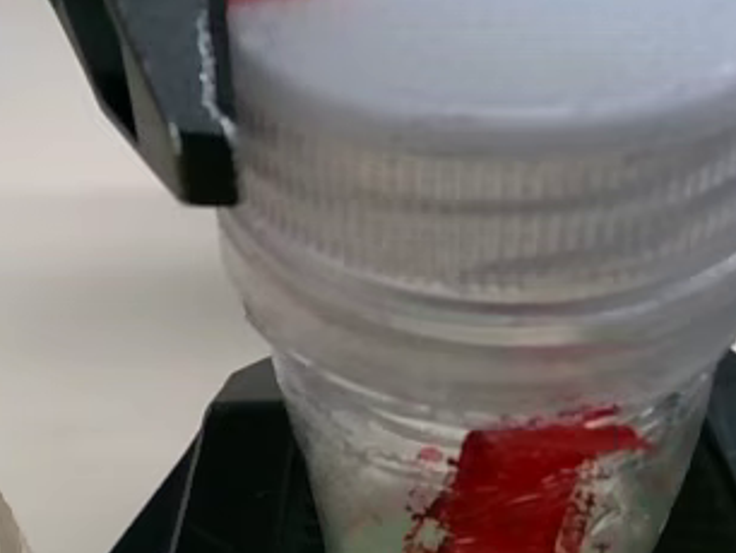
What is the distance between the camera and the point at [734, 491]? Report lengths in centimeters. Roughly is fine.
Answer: about 6 cm
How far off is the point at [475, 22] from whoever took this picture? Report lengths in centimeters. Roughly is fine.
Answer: about 5 cm
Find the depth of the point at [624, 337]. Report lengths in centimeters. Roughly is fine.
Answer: about 5 cm
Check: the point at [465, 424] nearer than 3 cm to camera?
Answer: no
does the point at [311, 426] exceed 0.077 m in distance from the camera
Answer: no
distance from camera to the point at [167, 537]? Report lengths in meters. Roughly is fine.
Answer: about 0.06 m
